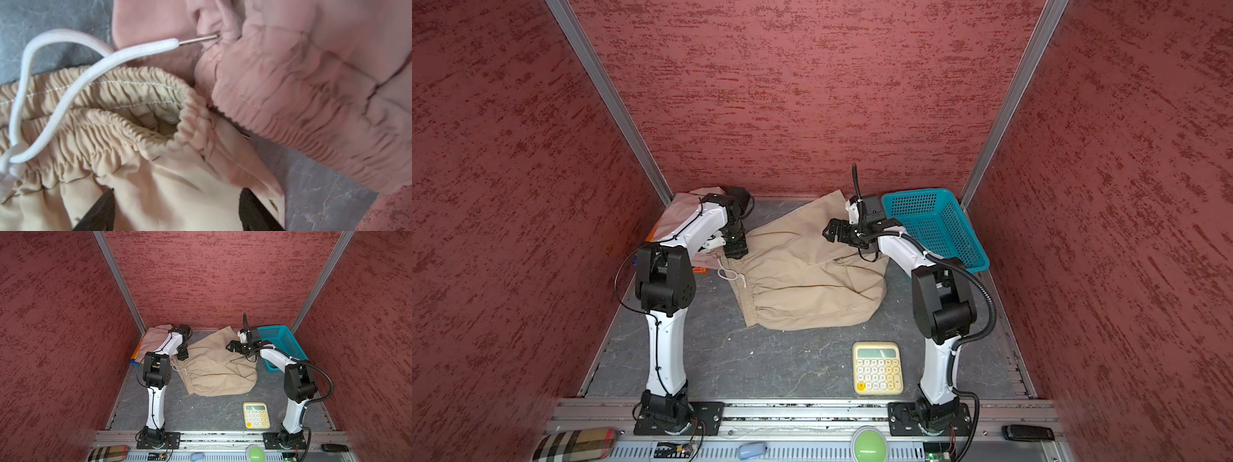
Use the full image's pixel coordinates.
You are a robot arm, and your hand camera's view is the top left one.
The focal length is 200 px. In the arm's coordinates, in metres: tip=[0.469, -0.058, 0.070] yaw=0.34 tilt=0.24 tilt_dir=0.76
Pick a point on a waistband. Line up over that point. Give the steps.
Waistband: at (112, 103)
Spot straight below the gripper: (158, 132)
Error right in the picture ≈ -0.028 m
Error up in the picture ≈ 0.033 m
Picture right, in the arm's axes = (cos(yaw), sin(yaw)) = (cos(0.34), sin(0.34)) = (0.943, 0.333)
Picture up, in the arm's axes = (-sin(yaw), cos(yaw)) = (-0.333, 0.943)
Move = error right * picture right + error up * picture up = -0.028 * (0.943, 0.333) + 0.033 * (-0.333, 0.943) = (-0.037, 0.022) m
Goal = tip + move = (0.469, -0.058) + (-0.037, 0.022) = (0.432, -0.036) m
Distance to move = sqrt((-0.037)^2 + 0.022^2) = 0.043 m
Lined up to begin with (within 0.02 m)? 0.043 >= 0.02, so no
